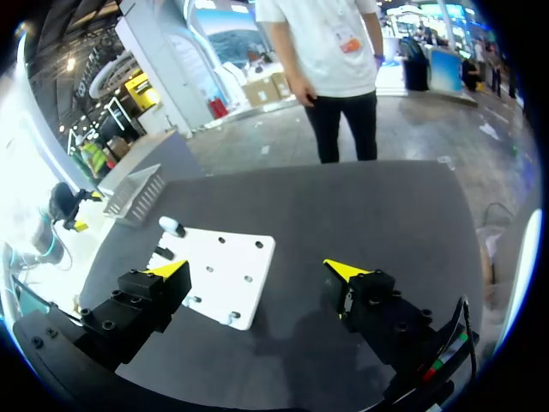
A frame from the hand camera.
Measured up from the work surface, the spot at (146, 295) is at 0.212 m.
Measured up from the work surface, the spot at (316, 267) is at 0.000 m.
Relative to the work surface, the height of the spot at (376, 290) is 0.169 m.
